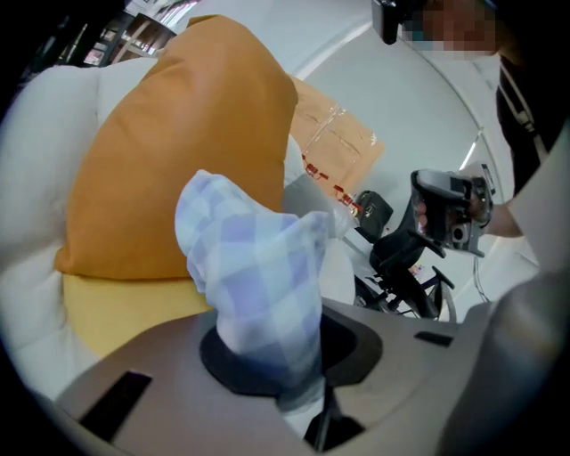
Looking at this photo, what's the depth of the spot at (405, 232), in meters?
0.635m
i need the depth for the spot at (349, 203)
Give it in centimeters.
71.9cm
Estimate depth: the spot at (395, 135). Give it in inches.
32.7in
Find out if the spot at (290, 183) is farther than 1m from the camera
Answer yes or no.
no
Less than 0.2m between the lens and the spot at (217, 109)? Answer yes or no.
yes
